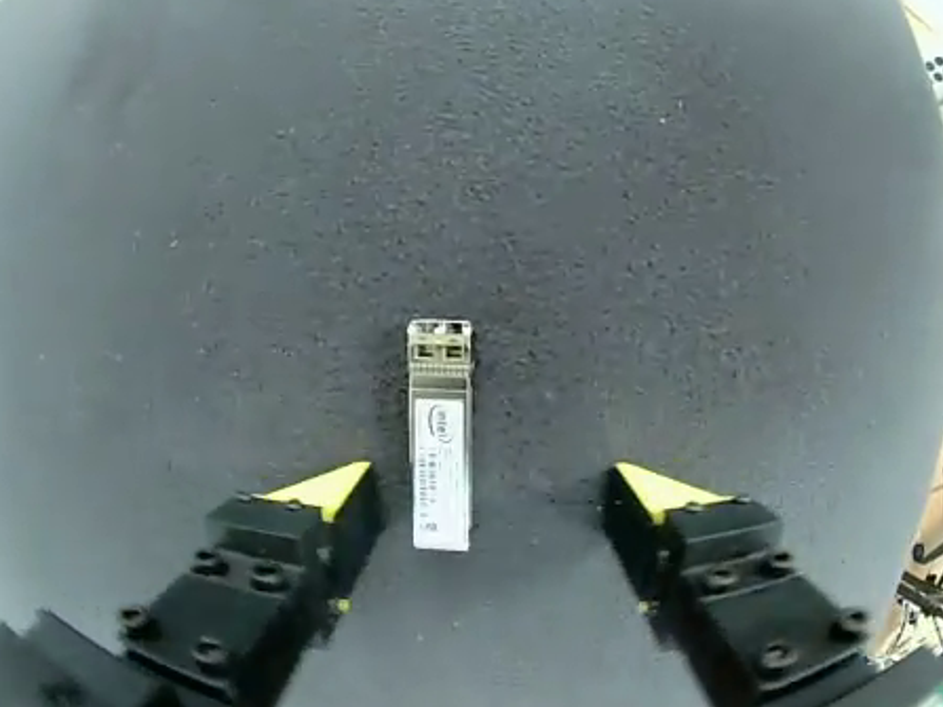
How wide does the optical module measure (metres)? About 0.014 metres across.
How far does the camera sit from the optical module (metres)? 0.093 metres, roughly.
